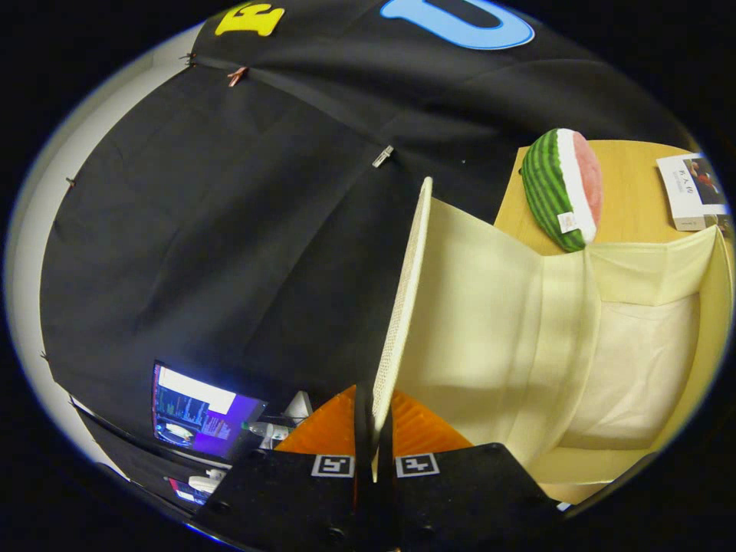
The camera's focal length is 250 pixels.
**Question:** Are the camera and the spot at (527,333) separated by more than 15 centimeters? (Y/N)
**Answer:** Y

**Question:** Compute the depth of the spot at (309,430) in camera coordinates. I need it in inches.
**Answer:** ~3.5 inches

